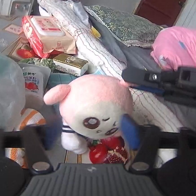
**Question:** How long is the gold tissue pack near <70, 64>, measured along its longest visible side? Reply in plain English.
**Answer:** 7.5cm end to end.

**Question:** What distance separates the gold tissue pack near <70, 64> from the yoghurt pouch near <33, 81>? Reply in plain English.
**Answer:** Somewhere around 11.8cm.

